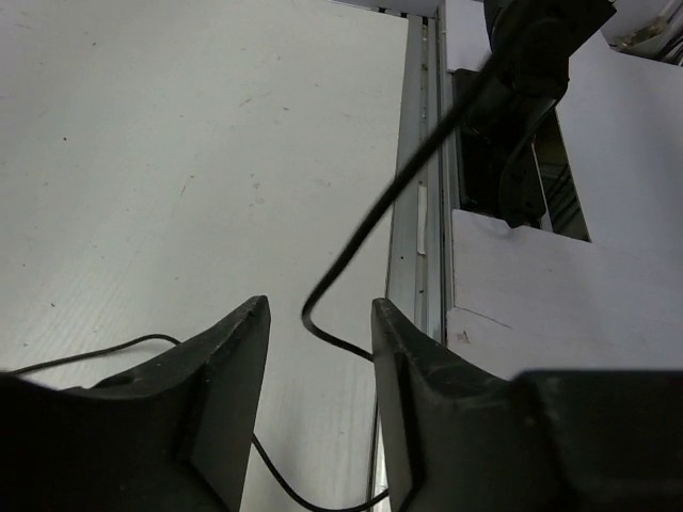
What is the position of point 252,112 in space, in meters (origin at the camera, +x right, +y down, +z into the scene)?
(-0.072, -0.131, 0.370)

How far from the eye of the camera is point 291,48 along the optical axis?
44.0 centimetres

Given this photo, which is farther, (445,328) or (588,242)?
(588,242)

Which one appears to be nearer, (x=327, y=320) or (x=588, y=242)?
(x=327, y=320)

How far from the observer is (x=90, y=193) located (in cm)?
29.3

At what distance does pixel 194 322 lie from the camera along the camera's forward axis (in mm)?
250

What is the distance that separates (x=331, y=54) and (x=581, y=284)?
1.084 feet

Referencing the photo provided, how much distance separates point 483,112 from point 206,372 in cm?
35.7

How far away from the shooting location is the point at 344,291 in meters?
0.278

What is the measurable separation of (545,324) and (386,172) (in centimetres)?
16.9

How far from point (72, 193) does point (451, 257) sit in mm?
274

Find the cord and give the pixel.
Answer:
(352, 240)

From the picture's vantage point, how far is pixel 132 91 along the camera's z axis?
0.363 meters

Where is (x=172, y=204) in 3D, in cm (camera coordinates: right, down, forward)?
(-11.5, -4.0, 29.8)

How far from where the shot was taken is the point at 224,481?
3.70 inches

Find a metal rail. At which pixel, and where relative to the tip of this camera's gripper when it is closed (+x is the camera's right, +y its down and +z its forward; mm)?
(416,213), offset (72, -54, 187)

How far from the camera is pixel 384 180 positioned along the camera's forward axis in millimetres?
346

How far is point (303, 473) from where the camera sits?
213mm

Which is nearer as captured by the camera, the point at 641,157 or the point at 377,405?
the point at 377,405
